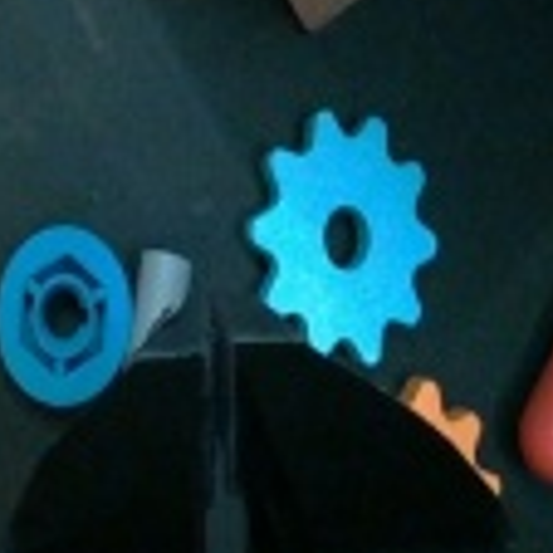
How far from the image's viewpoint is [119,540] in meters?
0.074

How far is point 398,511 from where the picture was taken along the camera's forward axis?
0.260 feet

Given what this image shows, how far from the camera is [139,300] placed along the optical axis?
193 mm

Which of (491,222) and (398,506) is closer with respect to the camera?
(398,506)

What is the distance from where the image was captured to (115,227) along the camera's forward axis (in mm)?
203

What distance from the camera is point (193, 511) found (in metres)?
0.079

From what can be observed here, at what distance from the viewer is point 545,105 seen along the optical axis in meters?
0.239

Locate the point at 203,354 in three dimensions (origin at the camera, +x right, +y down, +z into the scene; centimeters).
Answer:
(-1.1, 0.9, 11.4)

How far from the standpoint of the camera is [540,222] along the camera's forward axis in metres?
0.238

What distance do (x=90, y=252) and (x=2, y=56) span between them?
47 millimetres

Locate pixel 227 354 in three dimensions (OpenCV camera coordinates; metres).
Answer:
(-0.008, 0.009, 0.118)

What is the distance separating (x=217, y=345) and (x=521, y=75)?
14.9 centimetres

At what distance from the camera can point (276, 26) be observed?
0.706ft

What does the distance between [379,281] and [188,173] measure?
0.186 ft

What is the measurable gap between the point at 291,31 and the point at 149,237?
59 millimetres

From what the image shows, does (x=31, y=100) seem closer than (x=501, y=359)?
Yes

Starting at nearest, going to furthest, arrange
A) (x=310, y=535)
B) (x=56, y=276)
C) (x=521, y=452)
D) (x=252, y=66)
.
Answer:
(x=310, y=535) → (x=56, y=276) → (x=252, y=66) → (x=521, y=452)

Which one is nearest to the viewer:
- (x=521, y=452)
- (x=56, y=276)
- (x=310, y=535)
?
(x=310, y=535)

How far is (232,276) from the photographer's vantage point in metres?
0.211

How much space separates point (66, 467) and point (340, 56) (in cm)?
15.5

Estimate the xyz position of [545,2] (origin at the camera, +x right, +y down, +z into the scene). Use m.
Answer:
(0.079, -0.061, 0.240)

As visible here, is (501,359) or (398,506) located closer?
(398,506)
